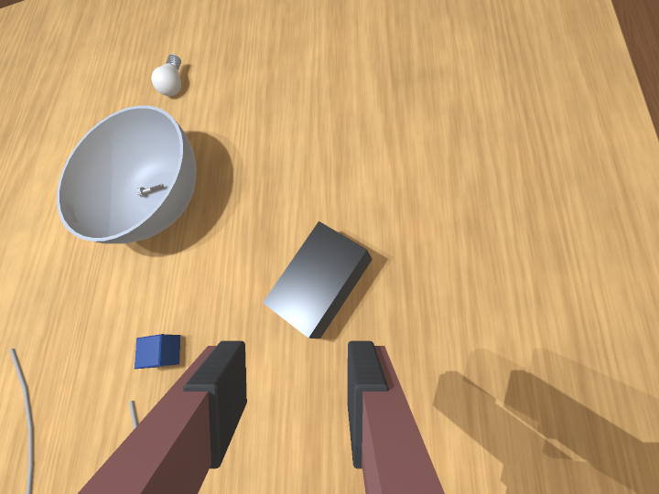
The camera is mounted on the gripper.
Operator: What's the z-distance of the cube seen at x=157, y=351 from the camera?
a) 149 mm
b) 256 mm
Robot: b)
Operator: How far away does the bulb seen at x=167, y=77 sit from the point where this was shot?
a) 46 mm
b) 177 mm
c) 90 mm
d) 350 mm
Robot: d)
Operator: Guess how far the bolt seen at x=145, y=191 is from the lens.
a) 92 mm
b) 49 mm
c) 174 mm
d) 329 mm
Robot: d)
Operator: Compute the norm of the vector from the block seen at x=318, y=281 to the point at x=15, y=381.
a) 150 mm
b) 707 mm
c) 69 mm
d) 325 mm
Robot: d)
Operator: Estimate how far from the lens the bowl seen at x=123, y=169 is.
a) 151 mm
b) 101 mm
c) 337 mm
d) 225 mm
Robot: c)
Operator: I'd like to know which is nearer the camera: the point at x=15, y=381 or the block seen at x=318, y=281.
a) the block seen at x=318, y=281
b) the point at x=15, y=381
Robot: a)
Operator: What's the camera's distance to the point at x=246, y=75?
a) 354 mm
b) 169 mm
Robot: a)
